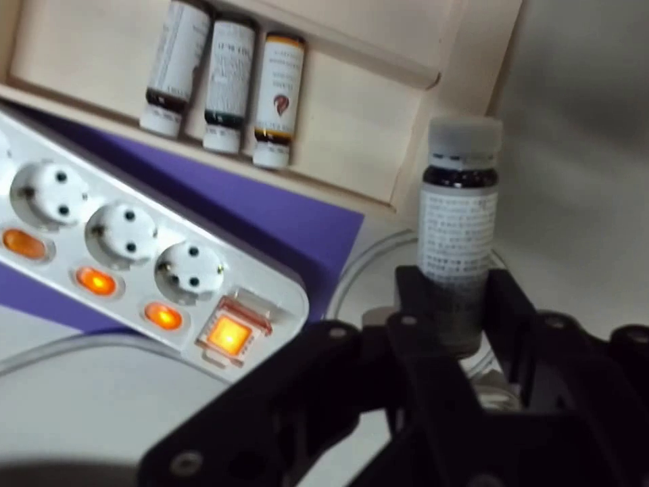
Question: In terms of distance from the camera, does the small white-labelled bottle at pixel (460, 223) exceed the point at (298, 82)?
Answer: No.

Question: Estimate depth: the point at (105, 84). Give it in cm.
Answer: Roughly 31.0 centimeters.

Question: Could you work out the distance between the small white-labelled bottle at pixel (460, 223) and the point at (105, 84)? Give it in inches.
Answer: Roughly 9.9 inches.

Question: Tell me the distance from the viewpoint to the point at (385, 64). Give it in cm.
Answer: Roughly 30.7 centimeters.

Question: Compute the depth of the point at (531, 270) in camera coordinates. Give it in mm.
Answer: Roughly 366 millimeters.

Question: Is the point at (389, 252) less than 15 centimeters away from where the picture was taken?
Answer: No.

